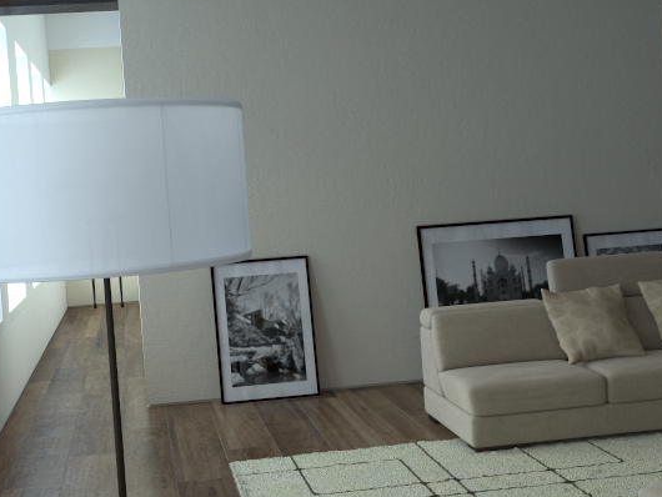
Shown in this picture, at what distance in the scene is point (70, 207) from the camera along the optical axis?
227 centimetres

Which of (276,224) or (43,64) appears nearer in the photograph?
(276,224)

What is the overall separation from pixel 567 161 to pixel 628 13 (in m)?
1.20

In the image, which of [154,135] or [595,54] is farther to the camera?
[595,54]

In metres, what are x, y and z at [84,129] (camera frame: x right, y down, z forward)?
(-0.51, -0.25, 2.26)

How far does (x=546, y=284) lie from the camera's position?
8.17 metres

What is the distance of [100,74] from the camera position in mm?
14883

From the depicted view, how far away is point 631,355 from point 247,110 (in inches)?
123

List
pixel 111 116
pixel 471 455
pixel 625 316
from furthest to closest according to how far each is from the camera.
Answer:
1. pixel 625 316
2. pixel 471 455
3. pixel 111 116

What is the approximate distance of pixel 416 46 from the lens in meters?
8.01

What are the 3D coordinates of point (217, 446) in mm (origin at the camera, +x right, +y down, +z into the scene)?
(-665, 1163, 6509)

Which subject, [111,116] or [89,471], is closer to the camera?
[111,116]

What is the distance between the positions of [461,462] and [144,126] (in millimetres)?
3875

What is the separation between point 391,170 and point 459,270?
87 cm

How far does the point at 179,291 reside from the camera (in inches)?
307

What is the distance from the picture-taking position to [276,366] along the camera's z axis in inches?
307

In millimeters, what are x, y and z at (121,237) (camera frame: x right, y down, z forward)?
(-435, -22, 2285)

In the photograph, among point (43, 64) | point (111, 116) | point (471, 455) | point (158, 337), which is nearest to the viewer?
point (111, 116)

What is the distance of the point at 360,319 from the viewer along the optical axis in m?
8.04

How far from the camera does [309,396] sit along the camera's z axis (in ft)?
25.6

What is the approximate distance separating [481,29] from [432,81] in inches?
20.9

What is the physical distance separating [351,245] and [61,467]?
2744 mm

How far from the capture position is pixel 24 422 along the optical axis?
751cm
